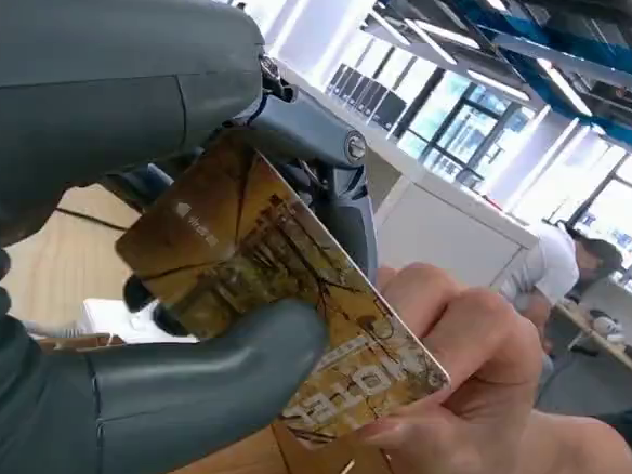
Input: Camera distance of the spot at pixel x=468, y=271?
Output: Somewhere near 18.7 inches.
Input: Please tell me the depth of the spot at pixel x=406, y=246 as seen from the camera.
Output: It's 16.6 inches away.
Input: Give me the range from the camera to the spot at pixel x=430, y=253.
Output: Roughly 17.3 inches.
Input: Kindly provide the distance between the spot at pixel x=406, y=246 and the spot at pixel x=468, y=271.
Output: approx 3.7 inches
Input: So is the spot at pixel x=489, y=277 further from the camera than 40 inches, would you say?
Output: no
